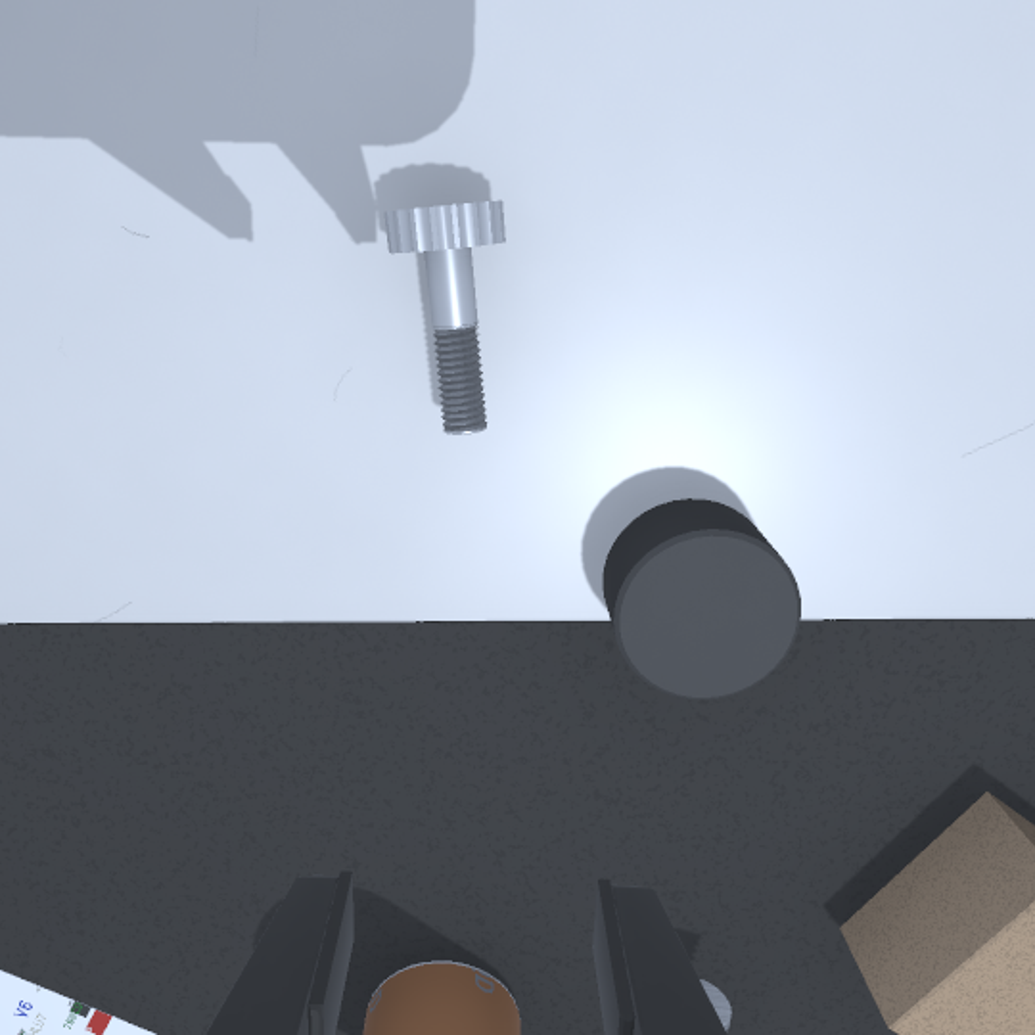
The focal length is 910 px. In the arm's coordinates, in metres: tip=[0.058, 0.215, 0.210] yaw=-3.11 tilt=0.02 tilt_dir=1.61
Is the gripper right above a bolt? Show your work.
Bolt: pixel (451, 296)
Where the gripper would land: (487, 456)
Error right in the image ≈ -0.011 m
Error up in the image ≈ 0.045 m
Image right, in the arm's axes = (cos(yaw), sin(yaw)) = (cos(-3.11), sin(-3.11)) = (-1.000, -0.032)
Image up, in the arm's axes = (-sin(yaw), cos(yaw)) = (0.032, -1.000)
Move = error right × image right + error up × image up = -0.011 × (-1.000, -0.032) + 0.045 × (0.032, -1.000) = (0.012, -0.045) m
New position = tip + move = (0.058, 0.215) + (0.012, -0.045) = (0.070, 0.170) m
Length of the move = √(0.012² + (-0.045)²) = 0.047 m
Lined up (within 0.02 m)? 0.047 ≥ 0.02, so no
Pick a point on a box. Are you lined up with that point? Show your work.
Box: pixel (1009, 940)
Where the gripper would land: (487, 456)
Error right in the image ≈ 0.149 m
Error up in the image ≈ -0.123 m
Image right, in the arm's axes = (cos(yaw), sin(yaw)) = (cos(-3.11), sin(-3.11)) = (-1.000, -0.032)
Image up, in the arm's axes = (-sin(yaw), cos(yaw)) = (0.032, -1.000)
Move = error right × image right + error up × image up = 0.149 × (-1.000, -0.032) + (-0.123) × (0.032, -1.000) = (-0.153, 0.118) m
New position = tip + move = (0.058, 0.215) + (-0.153, 0.118) = (-0.095, 0.333) m
Length of the move = √((-0.153)² + 0.118²) = 0.193 m
Lined up (within 0.02 m)? 0.193 ≥ 0.02, so no
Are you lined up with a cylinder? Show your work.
Cylinder: pixel (700, 600)
Where the gripper would land: (487, 456)
Error right in the image ≈ 0.056 m
Error up in the image ≈ -0.029 m
Image right, in the arm's axes = (cos(yaw), sin(yaw)) = (cos(-3.11), sin(-3.11)) = (-1.000, -0.032)
Image up, in the arm's axes = (-sin(yaw), cos(yaw)) = (0.032, -1.000)
Move = error right × image right + error up × image up = 0.056 × (-1.000, -0.032) + (-0.029) × (0.032, -1.000) = (-0.057, 0.027) m
New position = tip + move = (0.058, 0.215) + (-0.057, 0.027) = (0.001, 0.242) m
Length of the move = √((-0.057)² + 0.027²) = 0.063 m
Lined up (within 0.02 m)? 0.063 ≥ 0.02, so no
